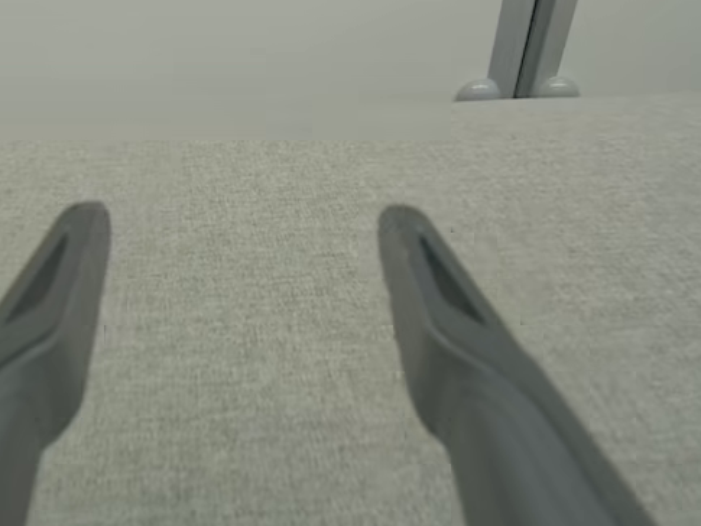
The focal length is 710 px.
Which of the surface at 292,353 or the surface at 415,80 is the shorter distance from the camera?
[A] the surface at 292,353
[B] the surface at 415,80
A
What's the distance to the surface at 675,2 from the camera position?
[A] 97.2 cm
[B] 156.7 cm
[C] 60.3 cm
C
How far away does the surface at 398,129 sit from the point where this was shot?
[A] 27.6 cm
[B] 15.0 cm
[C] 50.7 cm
A
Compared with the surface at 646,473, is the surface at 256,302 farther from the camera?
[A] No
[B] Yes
B
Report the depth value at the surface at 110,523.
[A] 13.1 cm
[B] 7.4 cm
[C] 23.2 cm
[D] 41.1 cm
A
